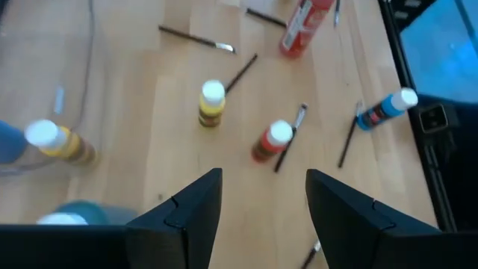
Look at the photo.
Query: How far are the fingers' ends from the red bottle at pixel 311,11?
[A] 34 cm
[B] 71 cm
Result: A
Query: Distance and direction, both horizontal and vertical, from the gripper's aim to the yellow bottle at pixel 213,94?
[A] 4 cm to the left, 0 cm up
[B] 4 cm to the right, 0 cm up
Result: A
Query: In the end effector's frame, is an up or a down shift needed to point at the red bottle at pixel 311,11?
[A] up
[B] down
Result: A
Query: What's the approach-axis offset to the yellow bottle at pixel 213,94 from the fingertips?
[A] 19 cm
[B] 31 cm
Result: A
